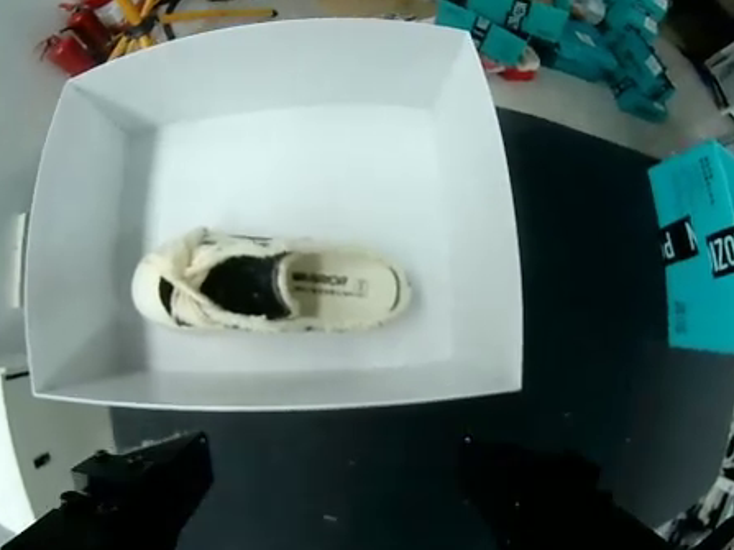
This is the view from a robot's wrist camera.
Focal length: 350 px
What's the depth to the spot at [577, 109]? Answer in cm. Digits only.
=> 128.4
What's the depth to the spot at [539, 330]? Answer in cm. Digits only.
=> 36.4
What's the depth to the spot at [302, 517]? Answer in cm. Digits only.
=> 31.2
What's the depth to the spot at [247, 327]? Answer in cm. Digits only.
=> 24.2
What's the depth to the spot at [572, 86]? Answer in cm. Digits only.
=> 129.9
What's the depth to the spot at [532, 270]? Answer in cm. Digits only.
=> 37.1
